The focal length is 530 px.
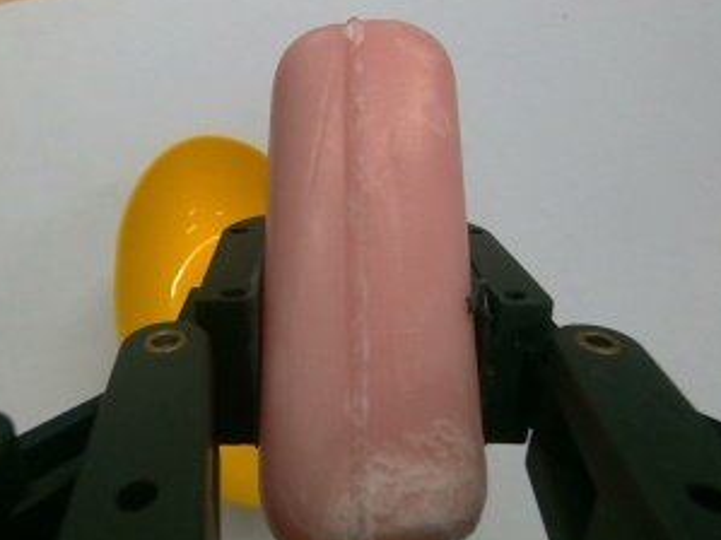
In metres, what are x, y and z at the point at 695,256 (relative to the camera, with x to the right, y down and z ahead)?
(0.157, -0.006, 0.258)

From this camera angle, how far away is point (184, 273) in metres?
0.192

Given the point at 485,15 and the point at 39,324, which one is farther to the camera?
the point at 485,15

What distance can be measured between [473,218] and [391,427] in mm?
202

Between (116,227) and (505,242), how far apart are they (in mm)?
177

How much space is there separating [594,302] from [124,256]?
0.196 meters

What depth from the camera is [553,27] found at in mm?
321

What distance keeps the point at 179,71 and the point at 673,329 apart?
0.270 meters

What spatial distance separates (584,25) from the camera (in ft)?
1.067

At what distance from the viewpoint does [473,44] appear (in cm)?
30.7

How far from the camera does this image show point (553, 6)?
330 millimetres

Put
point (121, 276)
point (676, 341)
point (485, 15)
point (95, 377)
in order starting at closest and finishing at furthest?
point (121, 276), point (95, 377), point (676, 341), point (485, 15)

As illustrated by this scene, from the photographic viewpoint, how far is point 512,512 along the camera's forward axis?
19.6 centimetres

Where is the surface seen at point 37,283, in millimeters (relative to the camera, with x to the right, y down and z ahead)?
(-138, 6, 212)

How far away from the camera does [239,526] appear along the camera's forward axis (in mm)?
183

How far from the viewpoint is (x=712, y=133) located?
295 mm

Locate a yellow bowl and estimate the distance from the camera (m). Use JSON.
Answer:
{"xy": [174, 230], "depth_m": 0.188}

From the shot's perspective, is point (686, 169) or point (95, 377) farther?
point (686, 169)

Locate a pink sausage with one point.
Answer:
[370, 285]
